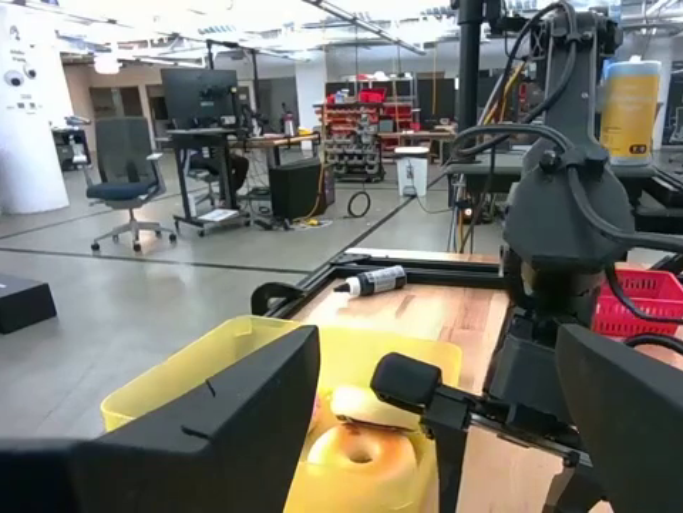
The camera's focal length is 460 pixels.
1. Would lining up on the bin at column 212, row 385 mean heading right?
Nope.
